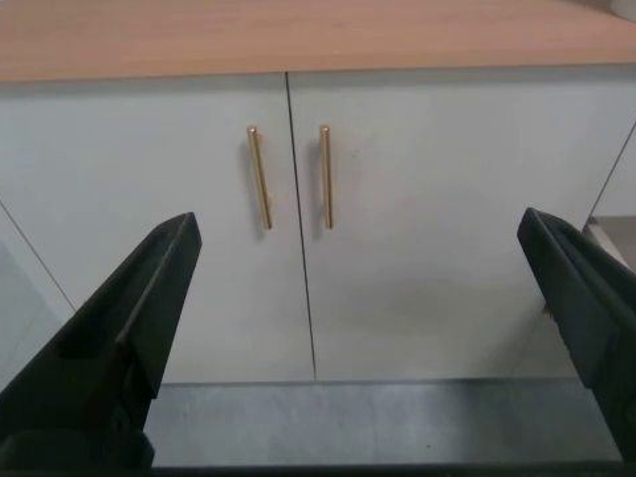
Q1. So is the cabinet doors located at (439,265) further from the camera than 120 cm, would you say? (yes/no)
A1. No

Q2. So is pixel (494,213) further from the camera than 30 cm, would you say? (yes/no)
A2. Yes

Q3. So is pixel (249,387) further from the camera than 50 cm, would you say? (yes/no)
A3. Yes

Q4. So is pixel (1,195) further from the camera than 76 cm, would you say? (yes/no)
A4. No

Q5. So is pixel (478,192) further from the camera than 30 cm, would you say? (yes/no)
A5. Yes

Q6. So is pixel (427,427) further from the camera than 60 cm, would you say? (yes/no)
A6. Yes

